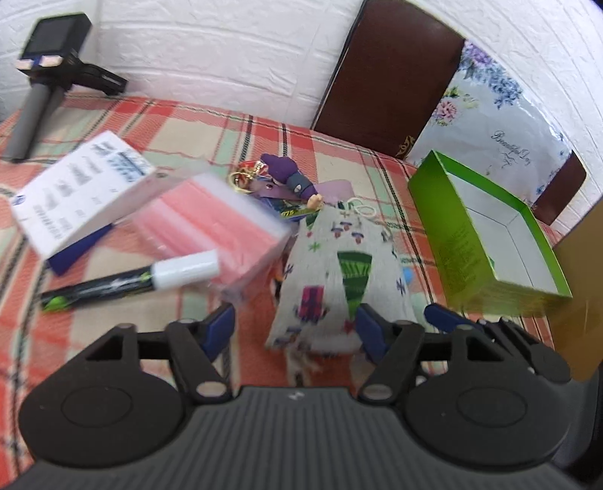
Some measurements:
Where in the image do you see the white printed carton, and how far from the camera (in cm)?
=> x=78, y=188, 16.3 centimetres
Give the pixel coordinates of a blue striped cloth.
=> This image doesn't seem to have a blue striped cloth in it.
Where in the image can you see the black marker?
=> x=112, y=284
